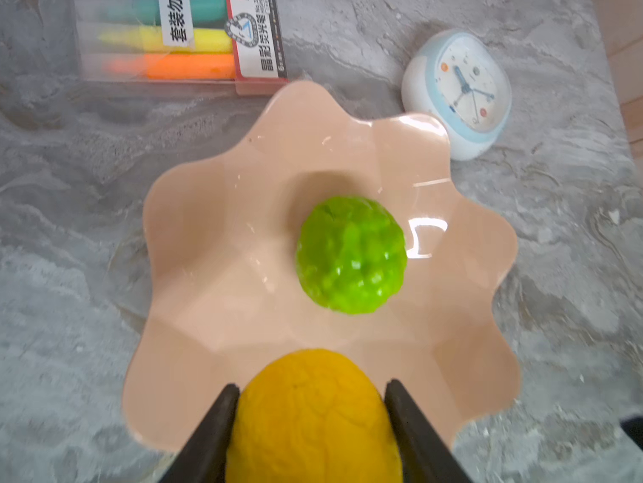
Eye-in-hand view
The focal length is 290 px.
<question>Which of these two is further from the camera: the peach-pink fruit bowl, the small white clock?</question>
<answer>the small white clock</answer>
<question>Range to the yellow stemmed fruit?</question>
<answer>about 72 millimeters</answer>
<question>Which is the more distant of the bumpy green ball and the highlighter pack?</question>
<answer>the highlighter pack</answer>
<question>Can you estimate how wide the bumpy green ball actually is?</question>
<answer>about 69 millimeters</answer>
